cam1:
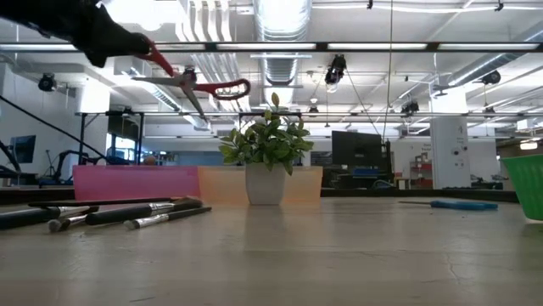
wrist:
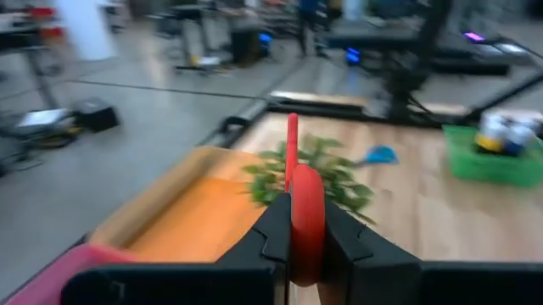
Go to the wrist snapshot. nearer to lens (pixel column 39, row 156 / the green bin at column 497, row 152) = the green bin at column 497, row 152
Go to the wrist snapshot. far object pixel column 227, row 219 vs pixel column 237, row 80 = pixel column 237, row 80
